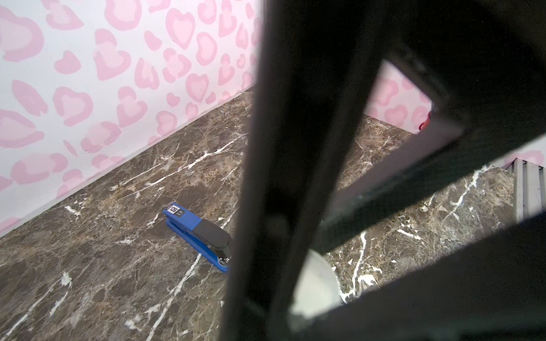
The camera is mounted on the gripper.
Along the camera's viewing axis, point column 166, row 119 is 22.8 in out.
The distance from the camera to point column 92, row 226 is 15.7 in.
The z-distance from the camera to point column 131, row 158 is 20.0 in.
The camera's distance to point column 244, row 339 comes out to 1.4 in.
Of point column 109, row 207 and point column 182, row 220, the one sitting further away is point column 109, row 207.
Point column 129, row 233 lies at roughly 15.3 in from the camera.
